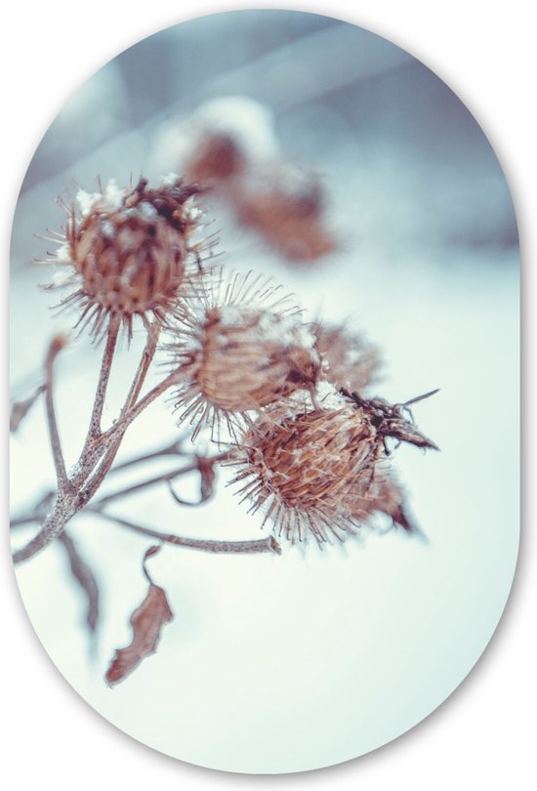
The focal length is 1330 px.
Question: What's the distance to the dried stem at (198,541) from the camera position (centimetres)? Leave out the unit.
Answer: 23.0

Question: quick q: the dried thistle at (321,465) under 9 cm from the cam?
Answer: no

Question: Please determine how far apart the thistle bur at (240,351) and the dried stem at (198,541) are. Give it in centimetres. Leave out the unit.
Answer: 3.4

